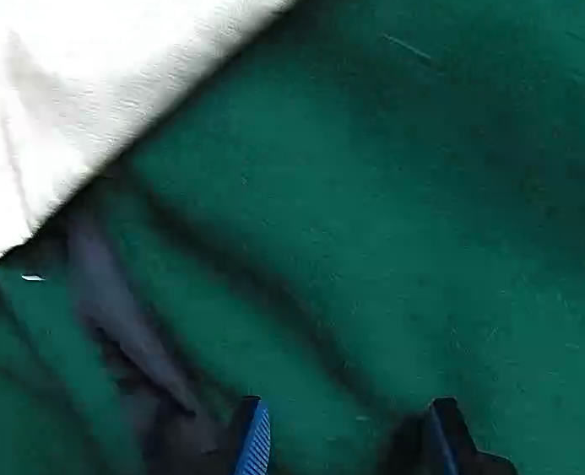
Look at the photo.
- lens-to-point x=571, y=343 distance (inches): 4
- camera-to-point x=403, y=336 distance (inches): 4
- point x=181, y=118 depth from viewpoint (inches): 4
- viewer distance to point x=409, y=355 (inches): 4
